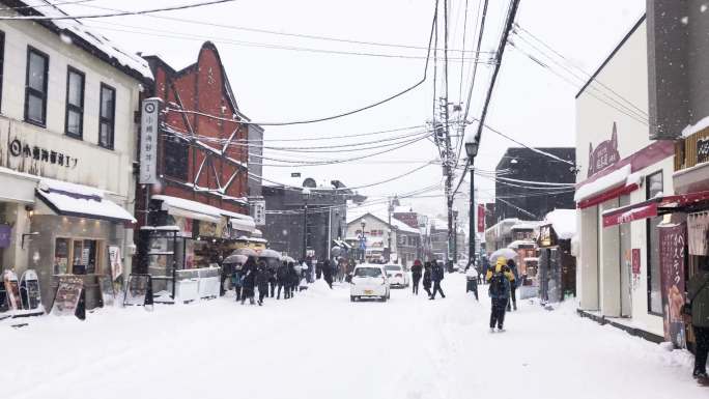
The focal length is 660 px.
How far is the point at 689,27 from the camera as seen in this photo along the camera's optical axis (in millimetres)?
12055

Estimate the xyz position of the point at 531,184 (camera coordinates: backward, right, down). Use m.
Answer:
(-55.94, 14.95, -1.23)

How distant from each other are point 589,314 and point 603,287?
137 centimetres

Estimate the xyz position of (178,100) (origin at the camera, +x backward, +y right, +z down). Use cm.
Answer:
(-2655, -705, -399)

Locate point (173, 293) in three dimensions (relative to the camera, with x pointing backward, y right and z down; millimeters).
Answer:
(-21516, -5885, 3069)

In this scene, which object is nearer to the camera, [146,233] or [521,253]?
[146,233]

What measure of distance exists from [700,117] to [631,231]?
4.76 meters

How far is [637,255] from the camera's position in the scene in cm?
1505

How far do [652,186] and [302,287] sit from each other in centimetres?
2150

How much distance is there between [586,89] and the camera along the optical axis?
20.0 meters

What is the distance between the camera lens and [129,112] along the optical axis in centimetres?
2159

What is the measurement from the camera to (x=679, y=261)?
11562 mm

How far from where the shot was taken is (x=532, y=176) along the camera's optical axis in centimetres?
5609

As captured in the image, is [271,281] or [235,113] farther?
[235,113]

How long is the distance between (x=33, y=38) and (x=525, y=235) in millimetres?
36002

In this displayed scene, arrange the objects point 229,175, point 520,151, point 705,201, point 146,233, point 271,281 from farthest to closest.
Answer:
1. point 520,151
2. point 229,175
3. point 271,281
4. point 146,233
5. point 705,201

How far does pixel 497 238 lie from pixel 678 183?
54.9 m

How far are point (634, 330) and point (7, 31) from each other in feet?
51.5

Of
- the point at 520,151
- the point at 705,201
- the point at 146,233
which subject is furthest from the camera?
the point at 520,151

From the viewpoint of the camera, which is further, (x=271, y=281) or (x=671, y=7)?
(x=271, y=281)

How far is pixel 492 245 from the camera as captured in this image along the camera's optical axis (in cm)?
7606

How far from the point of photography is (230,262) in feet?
89.6

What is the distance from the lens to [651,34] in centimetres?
1230
